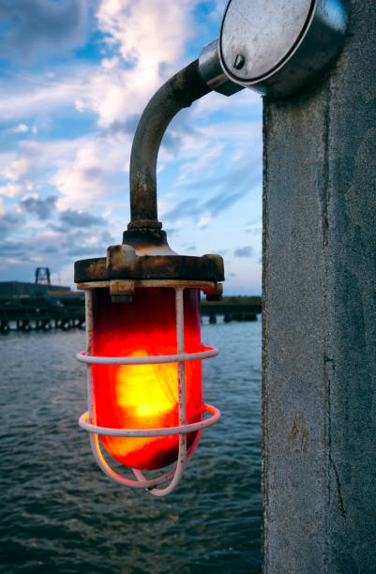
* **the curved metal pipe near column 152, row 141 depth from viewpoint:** 0.579 m.
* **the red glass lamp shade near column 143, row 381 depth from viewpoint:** 0.515 m.
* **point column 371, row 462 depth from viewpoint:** 0.443 m.
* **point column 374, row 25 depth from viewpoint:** 0.447 m.
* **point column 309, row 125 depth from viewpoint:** 0.462 m.
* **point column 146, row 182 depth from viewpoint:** 0.577 m.
